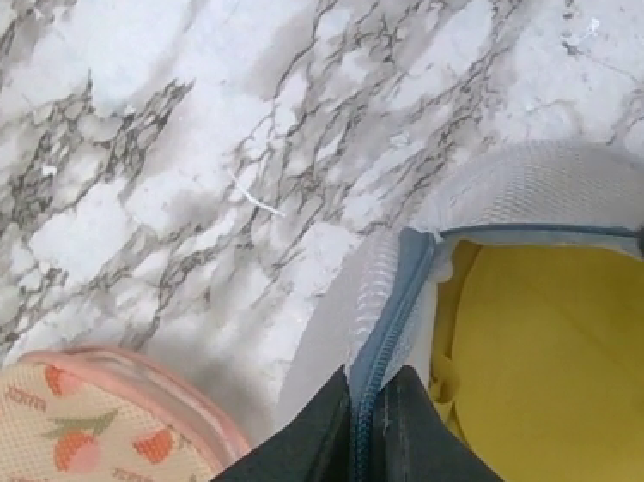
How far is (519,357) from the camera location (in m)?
0.271

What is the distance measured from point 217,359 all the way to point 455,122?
0.580 feet

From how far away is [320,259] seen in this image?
39.4cm

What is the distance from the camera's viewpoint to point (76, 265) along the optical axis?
0.419m

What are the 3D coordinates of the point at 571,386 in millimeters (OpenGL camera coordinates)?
(93, -54, -266)

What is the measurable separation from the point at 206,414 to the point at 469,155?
0.185 meters

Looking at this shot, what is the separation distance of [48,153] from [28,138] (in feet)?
0.049

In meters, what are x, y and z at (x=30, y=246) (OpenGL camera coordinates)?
(-0.157, -0.004, -0.425)

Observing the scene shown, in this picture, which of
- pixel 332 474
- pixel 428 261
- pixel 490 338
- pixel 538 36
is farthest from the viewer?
pixel 538 36

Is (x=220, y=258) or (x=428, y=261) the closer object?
(x=428, y=261)

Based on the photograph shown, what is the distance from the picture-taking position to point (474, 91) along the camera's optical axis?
384 mm

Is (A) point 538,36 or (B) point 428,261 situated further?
(A) point 538,36

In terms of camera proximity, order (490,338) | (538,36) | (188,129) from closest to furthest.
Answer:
(490,338), (538,36), (188,129)

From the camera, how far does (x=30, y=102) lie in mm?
431

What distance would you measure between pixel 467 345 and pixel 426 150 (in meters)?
0.141

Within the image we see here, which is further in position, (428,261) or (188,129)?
(188,129)

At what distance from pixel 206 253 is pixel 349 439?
0.314 meters

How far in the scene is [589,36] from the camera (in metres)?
0.375

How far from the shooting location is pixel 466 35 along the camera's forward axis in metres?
0.387

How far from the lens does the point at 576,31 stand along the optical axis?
0.377m

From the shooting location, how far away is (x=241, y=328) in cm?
39.9

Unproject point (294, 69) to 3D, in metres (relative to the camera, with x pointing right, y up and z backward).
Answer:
(-0.013, 0.090, -0.404)

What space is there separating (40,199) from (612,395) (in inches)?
12.46
